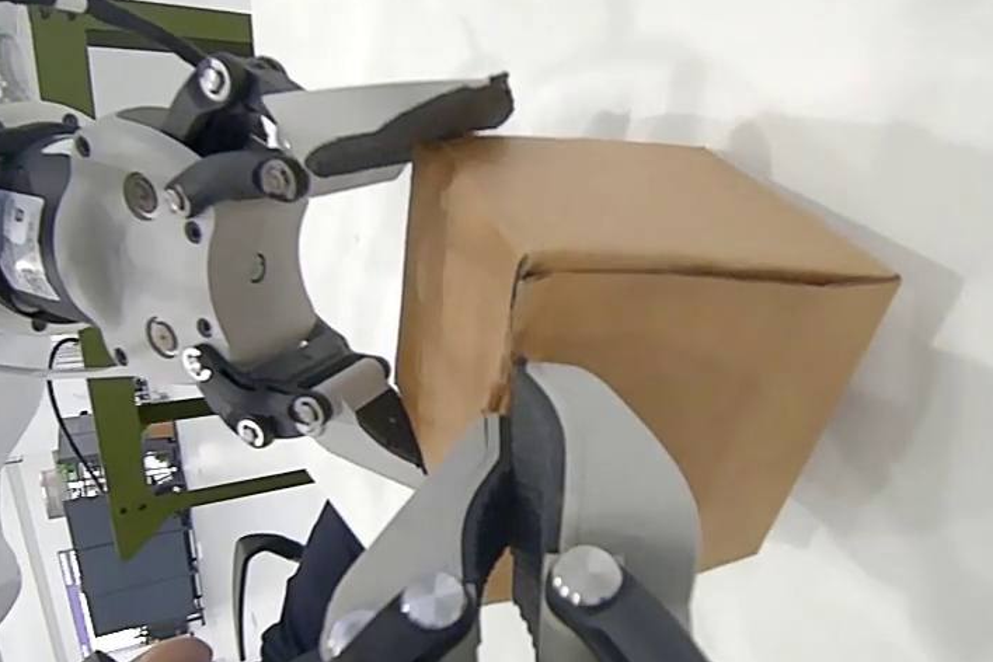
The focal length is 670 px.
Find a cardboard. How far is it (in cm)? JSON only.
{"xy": [658, 268], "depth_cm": 12.1}
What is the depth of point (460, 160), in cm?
15.0
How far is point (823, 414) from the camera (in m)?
0.158
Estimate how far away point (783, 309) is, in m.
0.136
